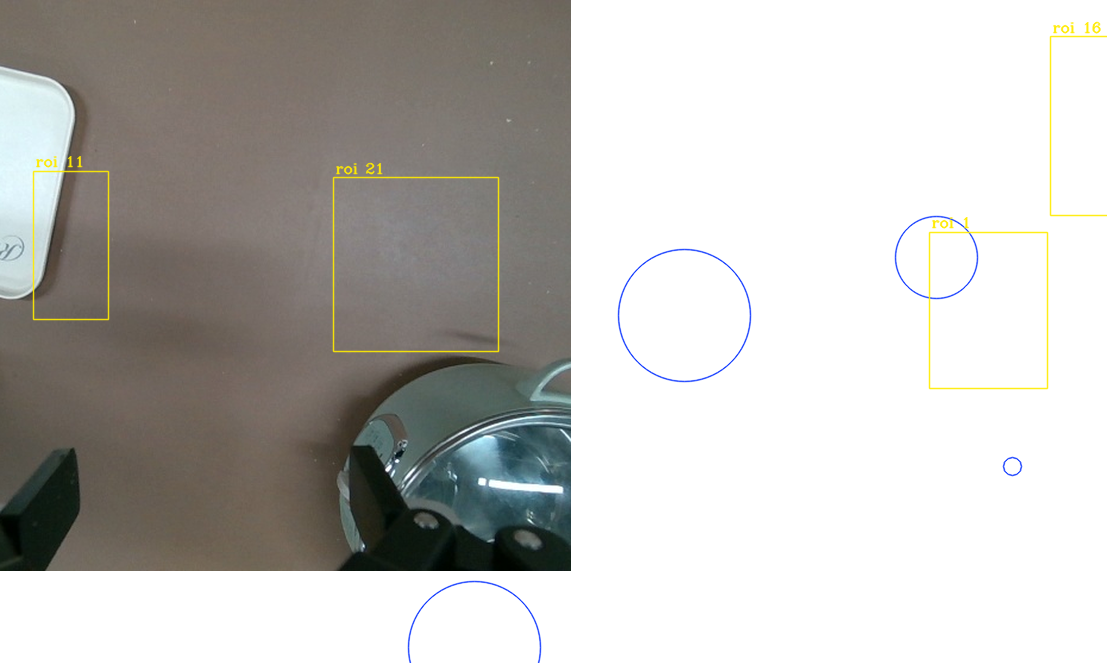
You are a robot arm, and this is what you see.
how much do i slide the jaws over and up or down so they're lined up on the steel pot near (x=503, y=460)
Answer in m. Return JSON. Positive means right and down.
{"right_m": 0.244, "down_m": 0.122}
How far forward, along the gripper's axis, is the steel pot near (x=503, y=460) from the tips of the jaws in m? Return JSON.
{"estimate_m": 0.229}
